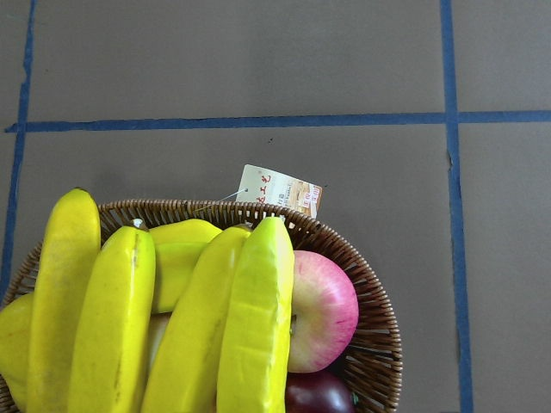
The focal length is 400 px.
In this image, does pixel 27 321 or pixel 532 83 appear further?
pixel 532 83

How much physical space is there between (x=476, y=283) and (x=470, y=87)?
0.559 ft

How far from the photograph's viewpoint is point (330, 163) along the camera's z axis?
0.352 metres

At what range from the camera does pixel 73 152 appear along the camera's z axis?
37.5 cm

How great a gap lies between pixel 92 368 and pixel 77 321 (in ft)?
0.120

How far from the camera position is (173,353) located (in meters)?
0.234

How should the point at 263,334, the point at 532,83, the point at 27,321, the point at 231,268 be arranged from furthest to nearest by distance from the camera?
1. the point at 532,83
2. the point at 27,321
3. the point at 231,268
4. the point at 263,334

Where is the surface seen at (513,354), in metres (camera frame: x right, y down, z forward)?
(0.191, 0.120, 0.319)

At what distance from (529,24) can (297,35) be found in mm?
207

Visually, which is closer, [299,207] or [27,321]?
[27,321]

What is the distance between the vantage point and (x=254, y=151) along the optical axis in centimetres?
36.0

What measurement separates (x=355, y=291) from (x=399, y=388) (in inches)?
2.85

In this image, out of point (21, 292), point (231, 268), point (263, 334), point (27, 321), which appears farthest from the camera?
point (21, 292)

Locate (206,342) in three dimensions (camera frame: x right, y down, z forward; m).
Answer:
(-0.041, 0.081, 0.234)

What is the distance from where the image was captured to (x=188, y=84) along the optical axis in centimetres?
37.4

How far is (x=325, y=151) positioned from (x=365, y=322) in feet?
0.485

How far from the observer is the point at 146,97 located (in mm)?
376

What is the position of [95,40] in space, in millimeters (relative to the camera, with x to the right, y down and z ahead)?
(-178, -161, 389)

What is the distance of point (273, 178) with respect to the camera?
328mm

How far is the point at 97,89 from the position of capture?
381 millimetres

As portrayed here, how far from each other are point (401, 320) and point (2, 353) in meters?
0.297

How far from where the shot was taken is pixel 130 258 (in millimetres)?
249
